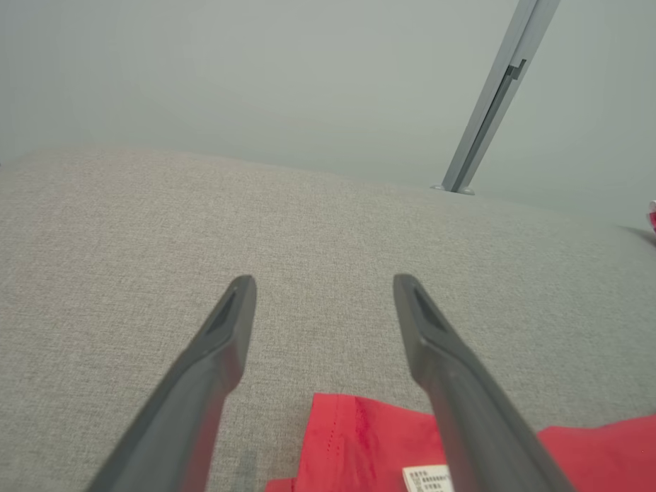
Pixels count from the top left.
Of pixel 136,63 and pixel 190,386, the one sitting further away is pixel 136,63.
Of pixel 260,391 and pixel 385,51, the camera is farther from pixel 385,51.
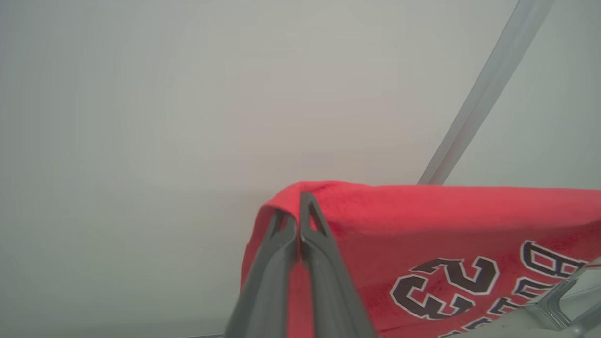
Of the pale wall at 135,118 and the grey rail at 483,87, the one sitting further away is the grey rail.
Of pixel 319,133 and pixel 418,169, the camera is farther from pixel 418,169.
